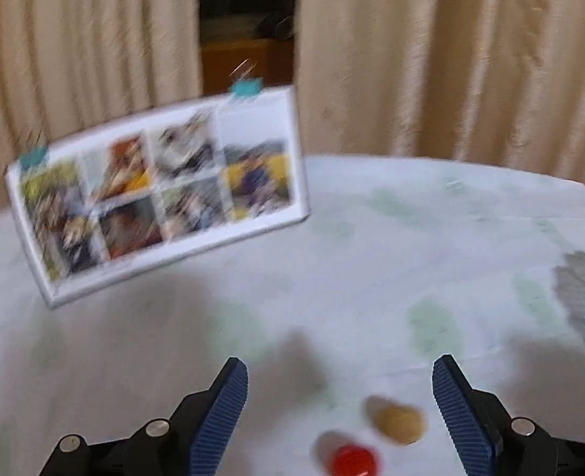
Which one is more in the foreground, the spot at pixel (258, 246) or the spot at pixel (325, 373)?
The spot at pixel (325, 373) sits closer.

Work out how far the spot at pixel (380, 215) is from the camera's viewpoint. (Unit: cm)
Roughly 36.1cm.

the spot at pixel (143, 409) or the spot at pixel (366, 283) nearer to camera
I'd say the spot at pixel (143, 409).

